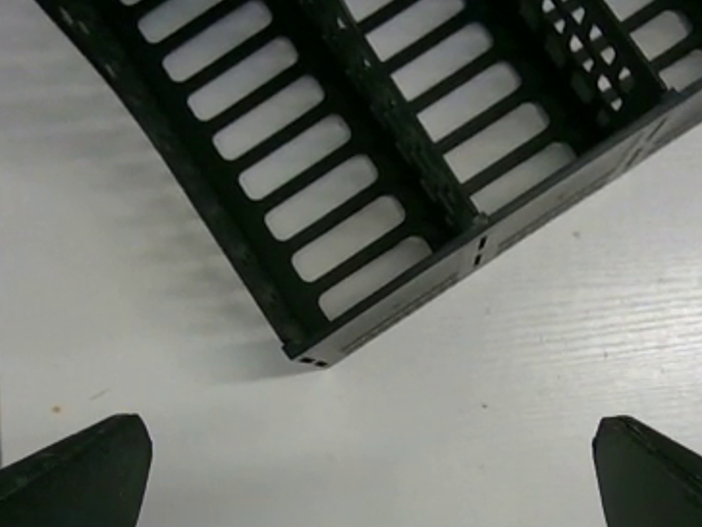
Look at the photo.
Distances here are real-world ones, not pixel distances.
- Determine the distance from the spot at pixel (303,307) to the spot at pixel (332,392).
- 4.2 centimeters
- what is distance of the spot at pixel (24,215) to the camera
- 38.2 centimeters
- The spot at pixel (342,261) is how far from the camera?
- 35.9 centimeters
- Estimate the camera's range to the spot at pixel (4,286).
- 37.7 centimeters
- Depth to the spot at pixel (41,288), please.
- 37.4 centimeters
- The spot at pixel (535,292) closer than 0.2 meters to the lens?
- No
